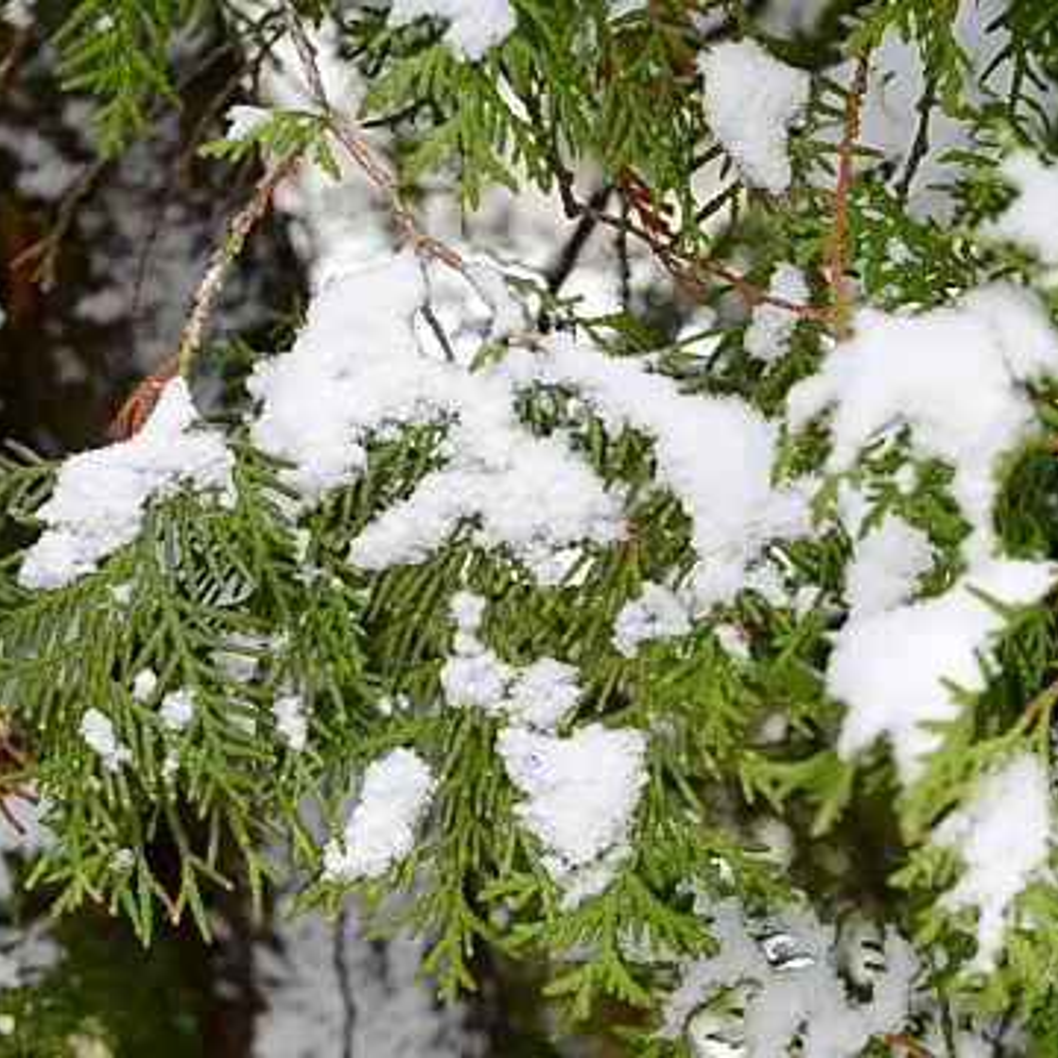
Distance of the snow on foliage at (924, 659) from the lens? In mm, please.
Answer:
Estimated at 399 mm.
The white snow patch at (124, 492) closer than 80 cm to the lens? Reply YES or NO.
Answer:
YES
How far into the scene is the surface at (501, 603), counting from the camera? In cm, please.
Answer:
About 49.8 cm.
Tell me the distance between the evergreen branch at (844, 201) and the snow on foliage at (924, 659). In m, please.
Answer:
roughly 0.121 m
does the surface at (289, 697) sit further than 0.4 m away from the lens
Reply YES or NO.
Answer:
YES
